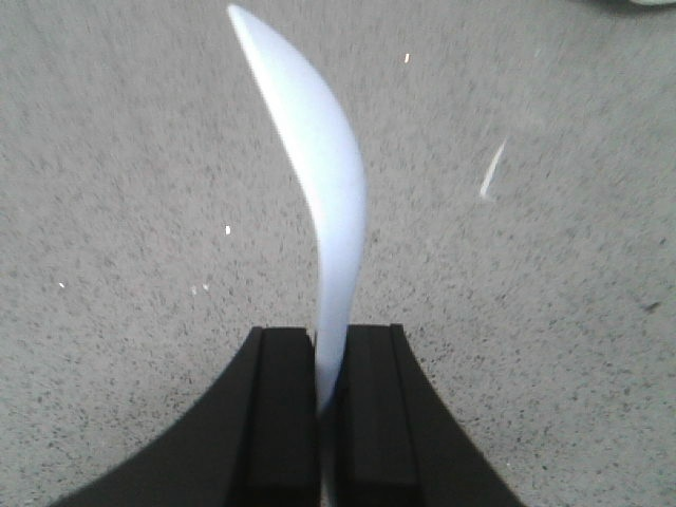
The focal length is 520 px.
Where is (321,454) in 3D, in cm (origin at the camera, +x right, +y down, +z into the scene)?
(-0.1, 3.6, 8.4)

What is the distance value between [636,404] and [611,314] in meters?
0.058

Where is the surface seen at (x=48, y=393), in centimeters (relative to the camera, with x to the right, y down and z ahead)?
(-17.1, 9.9, 32.2)

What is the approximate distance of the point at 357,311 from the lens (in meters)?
0.348

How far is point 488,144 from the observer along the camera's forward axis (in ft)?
1.374

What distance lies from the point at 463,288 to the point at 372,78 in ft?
0.668

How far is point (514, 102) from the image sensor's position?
44.0 centimetres

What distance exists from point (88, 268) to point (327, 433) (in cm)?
31.7

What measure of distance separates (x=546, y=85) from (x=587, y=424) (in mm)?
277

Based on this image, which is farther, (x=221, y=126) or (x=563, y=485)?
(x=221, y=126)

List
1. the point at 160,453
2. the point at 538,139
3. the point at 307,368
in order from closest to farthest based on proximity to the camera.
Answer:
the point at 160,453 → the point at 307,368 → the point at 538,139

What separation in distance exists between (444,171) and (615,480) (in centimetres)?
22.8

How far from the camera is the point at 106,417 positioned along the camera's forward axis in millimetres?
316

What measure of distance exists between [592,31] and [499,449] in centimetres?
38.2

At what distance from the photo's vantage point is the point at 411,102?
43.9 cm

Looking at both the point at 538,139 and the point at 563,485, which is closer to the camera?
the point at 563,485

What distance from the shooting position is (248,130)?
0.424 metres

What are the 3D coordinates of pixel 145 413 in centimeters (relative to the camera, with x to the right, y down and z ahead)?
(-11.0, 11.0, 31.7)

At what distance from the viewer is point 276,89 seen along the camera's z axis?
0.334 ft

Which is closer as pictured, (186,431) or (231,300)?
(186,431)

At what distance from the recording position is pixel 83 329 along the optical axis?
13.47 inches

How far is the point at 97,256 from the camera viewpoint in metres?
0.367

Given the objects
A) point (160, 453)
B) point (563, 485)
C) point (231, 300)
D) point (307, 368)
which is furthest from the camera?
point (231, 300)
